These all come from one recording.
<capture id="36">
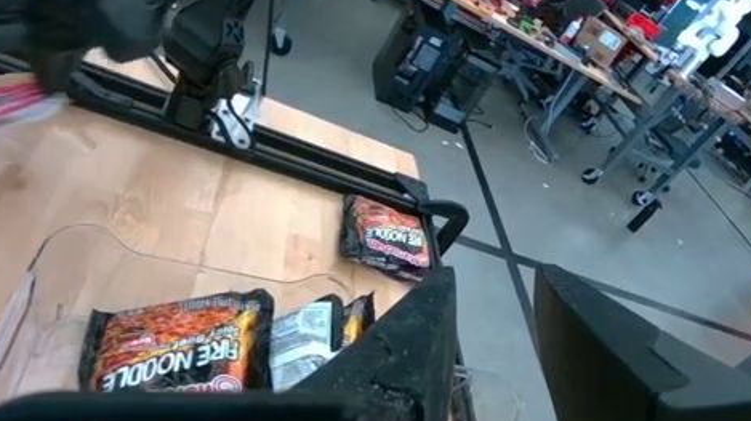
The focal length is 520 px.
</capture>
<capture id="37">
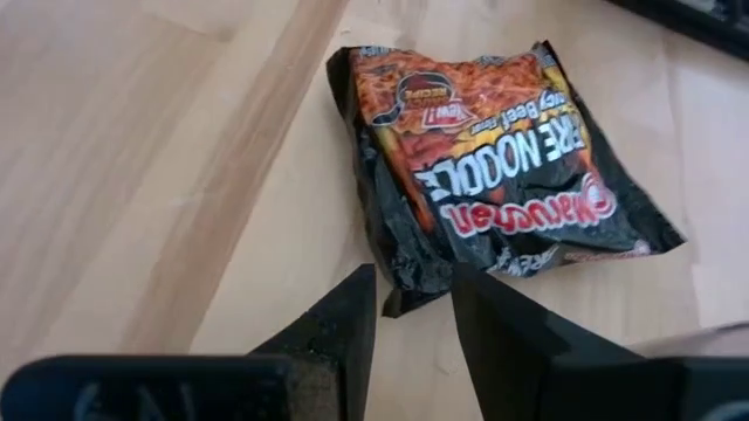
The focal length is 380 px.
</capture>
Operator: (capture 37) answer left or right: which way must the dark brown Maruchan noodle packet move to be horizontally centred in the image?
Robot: left
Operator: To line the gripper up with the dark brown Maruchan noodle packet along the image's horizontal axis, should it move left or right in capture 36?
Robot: left
